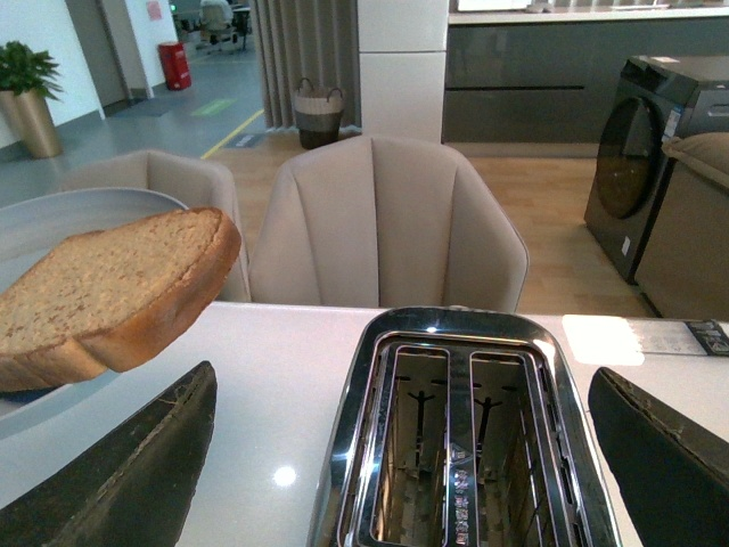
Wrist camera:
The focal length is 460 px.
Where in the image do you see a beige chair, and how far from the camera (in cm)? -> [387, 222], 88 centimeters
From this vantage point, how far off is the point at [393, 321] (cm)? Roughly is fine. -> approximately 36 centimeters
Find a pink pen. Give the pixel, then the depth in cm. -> not visible
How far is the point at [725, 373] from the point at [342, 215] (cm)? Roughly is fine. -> approximately 63 centimeters
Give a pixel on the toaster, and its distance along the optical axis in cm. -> [456, 433], 27 centimeters
